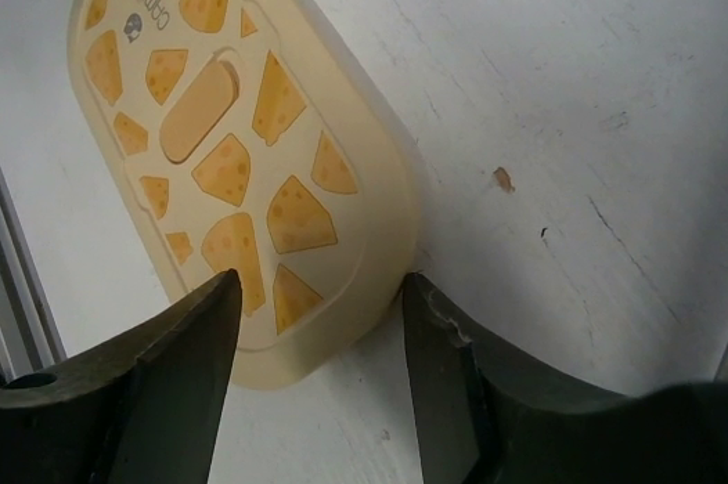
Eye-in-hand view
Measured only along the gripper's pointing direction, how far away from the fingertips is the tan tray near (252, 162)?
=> Approximately 4.2 cm
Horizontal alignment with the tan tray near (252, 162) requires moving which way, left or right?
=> Left
